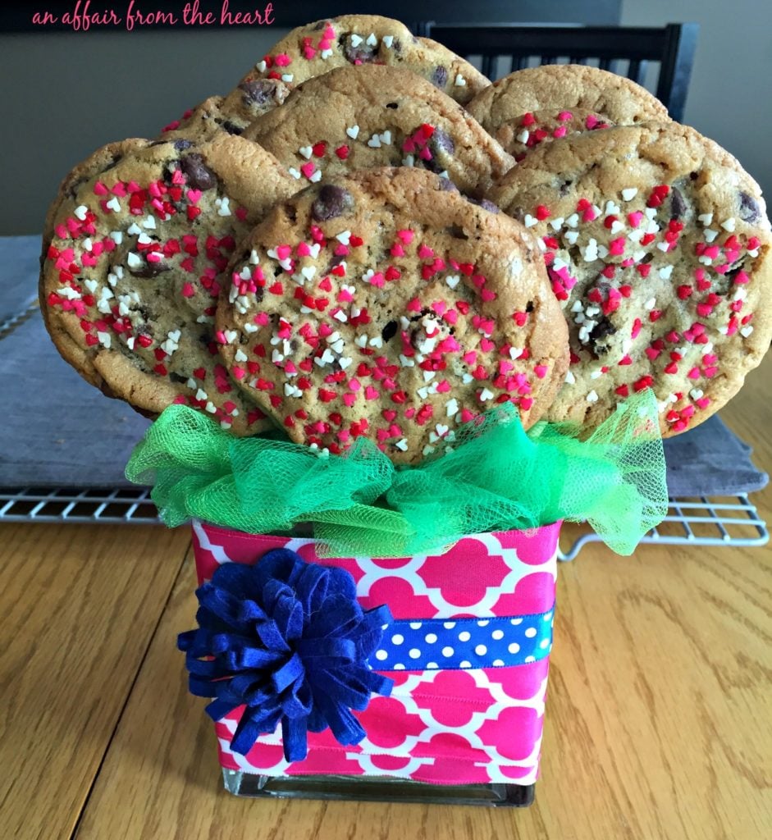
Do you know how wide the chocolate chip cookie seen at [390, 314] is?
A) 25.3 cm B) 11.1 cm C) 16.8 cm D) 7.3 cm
B) 11.1 cm
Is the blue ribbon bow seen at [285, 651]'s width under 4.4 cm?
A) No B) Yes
A) No
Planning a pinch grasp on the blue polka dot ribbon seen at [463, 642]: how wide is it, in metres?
0.017 m
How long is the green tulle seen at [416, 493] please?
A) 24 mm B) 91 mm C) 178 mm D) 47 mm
C) 178 mm
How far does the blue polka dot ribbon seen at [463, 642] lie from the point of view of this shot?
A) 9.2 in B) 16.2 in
B) 16.2 in
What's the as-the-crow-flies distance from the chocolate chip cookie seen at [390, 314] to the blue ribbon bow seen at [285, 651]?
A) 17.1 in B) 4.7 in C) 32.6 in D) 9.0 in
B) 4.7 in
